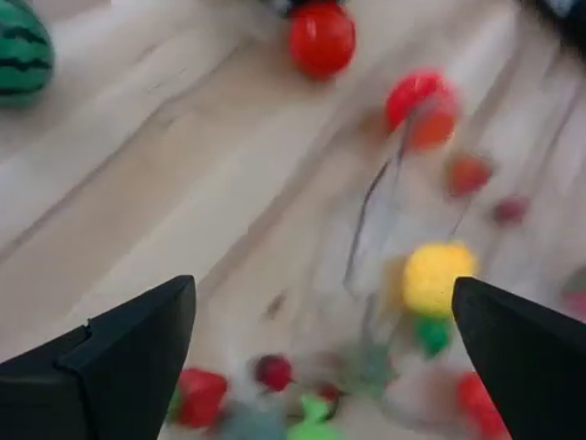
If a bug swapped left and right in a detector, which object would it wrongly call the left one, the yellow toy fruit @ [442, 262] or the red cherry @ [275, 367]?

the yellow toy fruit

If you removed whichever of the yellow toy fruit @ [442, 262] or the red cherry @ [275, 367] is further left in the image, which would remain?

the yellow toy fruit

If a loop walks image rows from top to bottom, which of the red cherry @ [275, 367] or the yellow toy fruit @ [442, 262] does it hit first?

the yellow toy fruit

